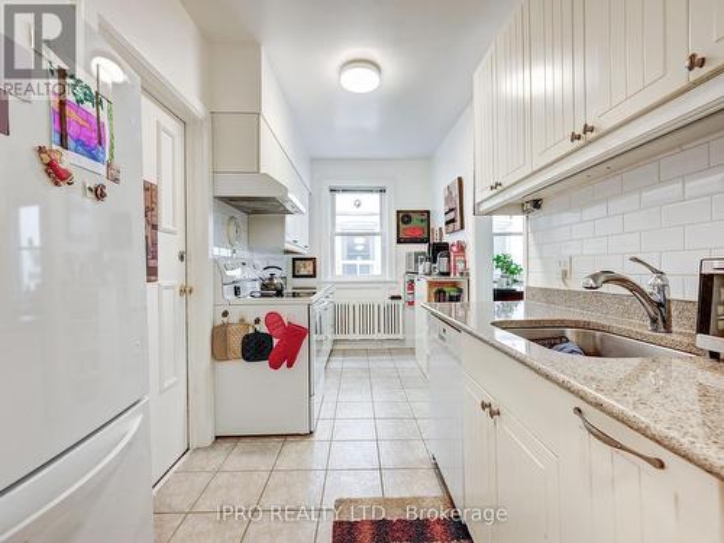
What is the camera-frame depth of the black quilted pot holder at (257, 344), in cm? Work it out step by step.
Opposite edges: (241, 345), (273, 345)
Physical size parallel to the image plane ≈ 21.0 cm
Size in the image = 273 - 241 = 32 px
Focal length ≈ 360 px
Depth = focal length * physical size / size in the image = 360 * 21.0 / 32 = 236.2 cm
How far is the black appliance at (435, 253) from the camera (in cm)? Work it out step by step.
Opposite edges: (434, 241), (434, 264)
Physical size parallel to the image plane ≈ 26.4 cm
Size in the image = 264 - 241 = 23 px
Depth = focal length * physical size / size in the image = 360 * 26.4 / 23 = 413.2 cm
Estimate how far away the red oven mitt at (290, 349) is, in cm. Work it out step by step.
Opposite edges: (296, 323), (275, 370)
Physical size parallel to the image plane ≈ 33.0 cm
Size in the image = sqrt((296 - 275)^2 + (370 - 323)^2) = 51 px
Depth = focal length * physical size / size in the image = 360 * 33.0 / 51 = 232.9 cm
